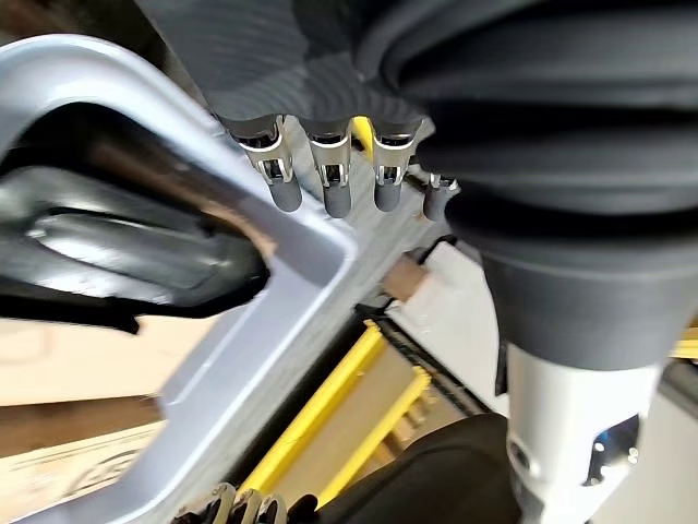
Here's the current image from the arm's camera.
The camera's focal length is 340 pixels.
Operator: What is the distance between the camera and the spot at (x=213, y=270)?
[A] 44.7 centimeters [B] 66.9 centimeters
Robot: A
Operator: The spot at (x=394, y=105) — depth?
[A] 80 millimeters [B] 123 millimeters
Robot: A
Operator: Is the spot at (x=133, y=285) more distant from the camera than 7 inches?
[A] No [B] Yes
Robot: B
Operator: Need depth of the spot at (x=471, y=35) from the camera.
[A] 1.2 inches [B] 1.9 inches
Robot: B
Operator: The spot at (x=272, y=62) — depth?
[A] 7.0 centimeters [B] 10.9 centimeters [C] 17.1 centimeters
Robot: A
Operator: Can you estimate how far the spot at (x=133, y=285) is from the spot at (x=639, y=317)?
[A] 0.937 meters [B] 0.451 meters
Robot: B
